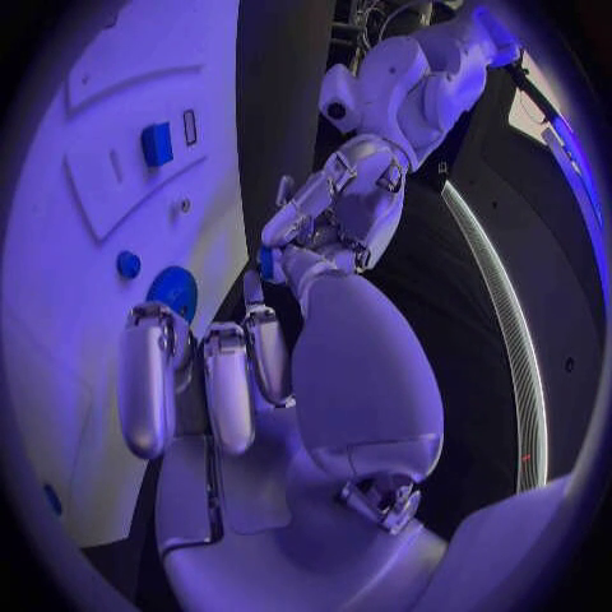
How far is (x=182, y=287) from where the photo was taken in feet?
0.455

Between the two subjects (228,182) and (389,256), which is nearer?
(228,182)

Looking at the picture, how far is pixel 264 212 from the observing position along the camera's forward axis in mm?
312

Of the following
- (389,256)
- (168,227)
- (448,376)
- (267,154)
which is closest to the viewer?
(168,227)

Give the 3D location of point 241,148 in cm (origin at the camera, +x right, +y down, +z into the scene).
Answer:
(-7.7, -16.2, 18.0)

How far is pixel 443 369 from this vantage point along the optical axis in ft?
2.219

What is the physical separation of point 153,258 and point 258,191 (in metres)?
0.200

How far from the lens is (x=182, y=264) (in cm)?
15.1

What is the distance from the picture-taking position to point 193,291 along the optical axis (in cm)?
15.3

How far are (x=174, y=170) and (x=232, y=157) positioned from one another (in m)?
0.092

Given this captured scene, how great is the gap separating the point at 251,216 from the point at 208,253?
0.108m

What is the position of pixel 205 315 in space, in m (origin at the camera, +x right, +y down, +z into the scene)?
(-0.128, 0.011, 0.213)

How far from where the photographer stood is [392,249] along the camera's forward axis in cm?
100.7

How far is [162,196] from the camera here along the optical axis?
103 millimetres

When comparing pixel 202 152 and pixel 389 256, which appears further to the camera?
pixel 389 256

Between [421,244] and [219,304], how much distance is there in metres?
1.422

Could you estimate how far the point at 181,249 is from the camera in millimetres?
143

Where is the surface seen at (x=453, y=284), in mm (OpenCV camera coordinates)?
(1122, -122, 978)

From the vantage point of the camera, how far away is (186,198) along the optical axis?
12.9 cm

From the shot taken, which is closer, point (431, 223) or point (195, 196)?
point (195, 196)

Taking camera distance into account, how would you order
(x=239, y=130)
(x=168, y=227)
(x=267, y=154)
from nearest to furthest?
(x=168, y=227)
(x=239, y=130)
(x=267, y=154)

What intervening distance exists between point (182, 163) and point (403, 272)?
1099 mm

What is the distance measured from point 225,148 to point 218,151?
0.012 meters
